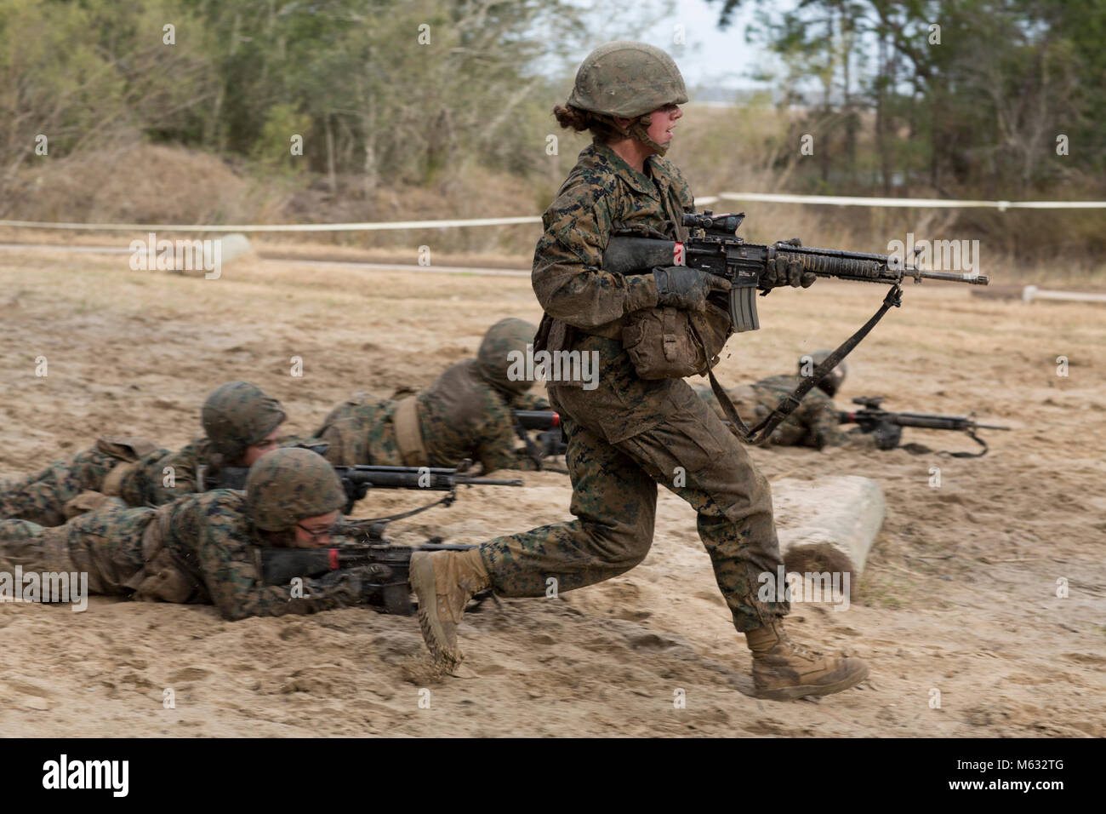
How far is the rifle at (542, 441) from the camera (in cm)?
628.9
